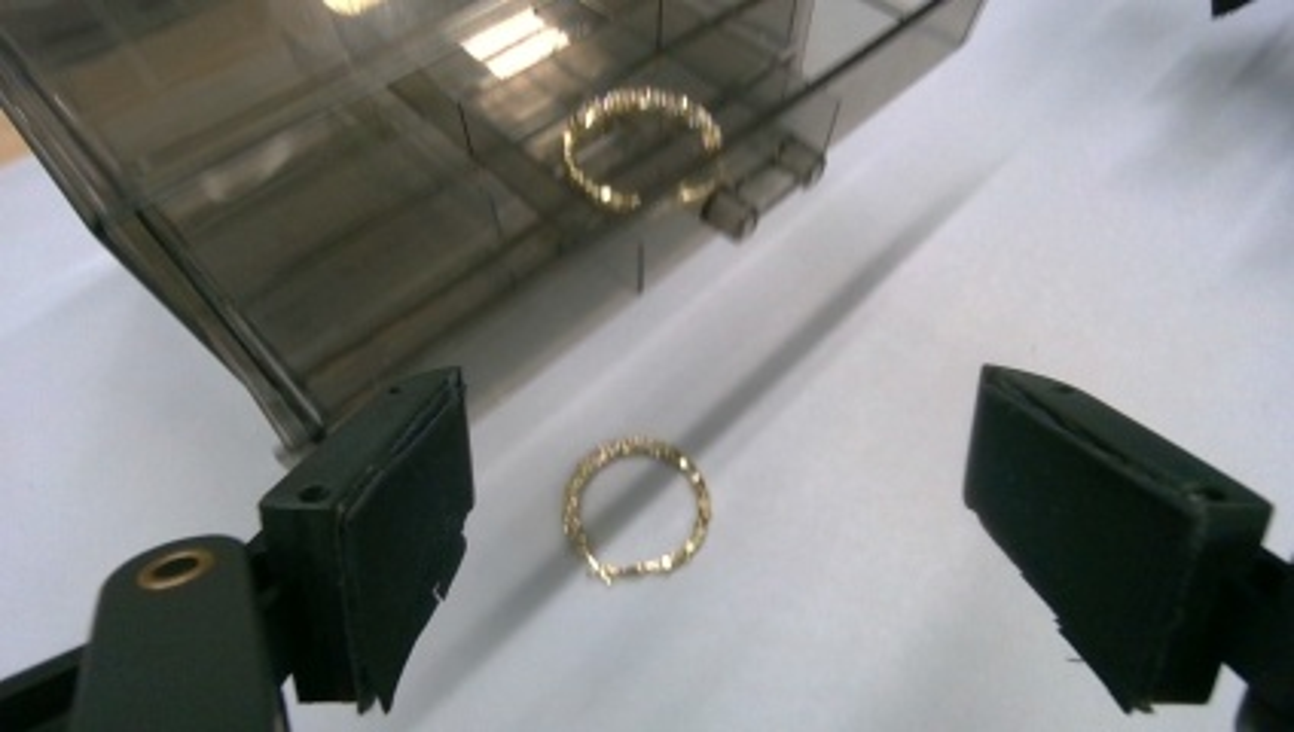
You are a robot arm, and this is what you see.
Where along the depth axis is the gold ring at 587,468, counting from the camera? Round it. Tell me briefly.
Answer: I'd estimate 21 centimetres.
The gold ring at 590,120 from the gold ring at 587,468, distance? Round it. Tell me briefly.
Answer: About 10 centimetres apart.
